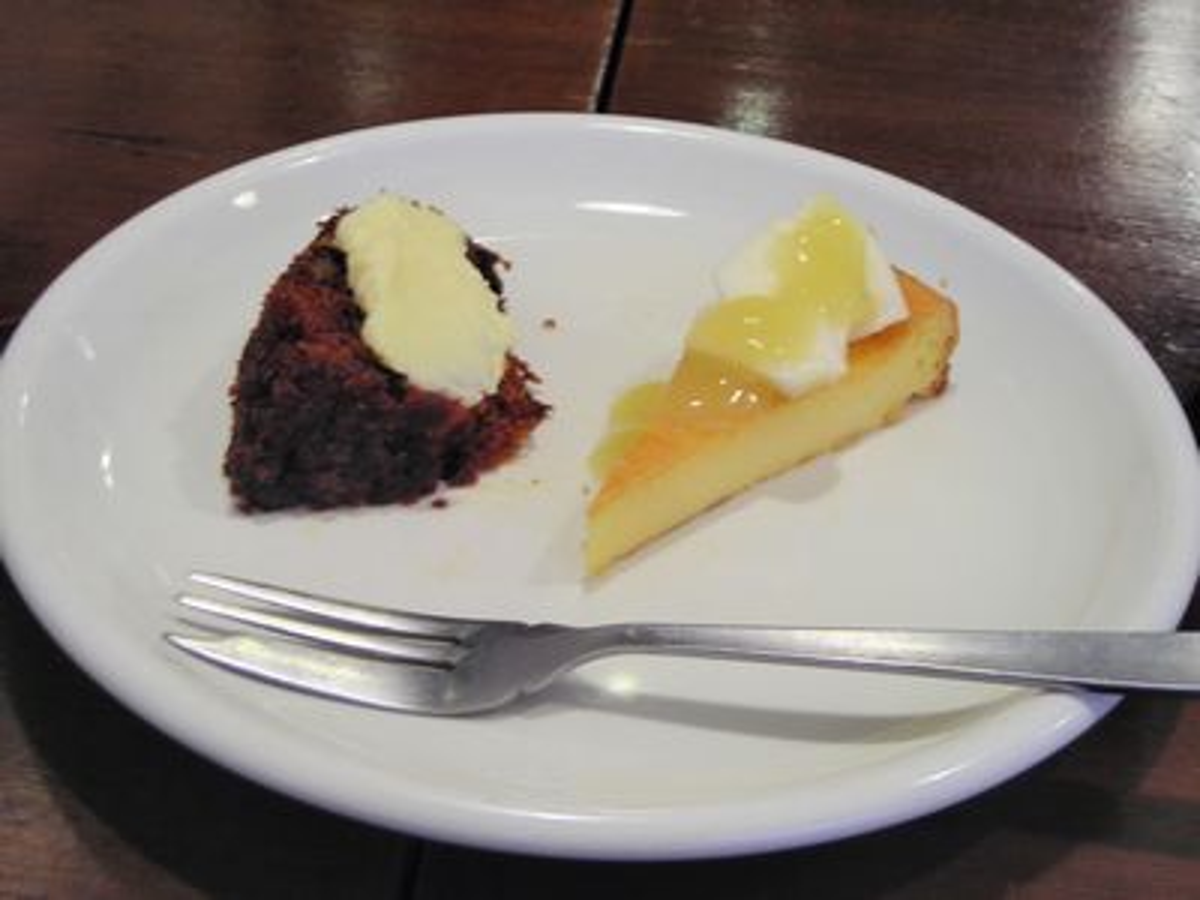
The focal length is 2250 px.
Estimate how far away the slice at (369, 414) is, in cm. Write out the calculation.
Edge pixels: (230, 408), (548, 408)
Real size ~ 6.3 cm
Size in pixels = 548 - 230 = 318 px
Depth = focal length * real size / size in pixels = 2250 * 6.3 / 318 = 44.6 cm
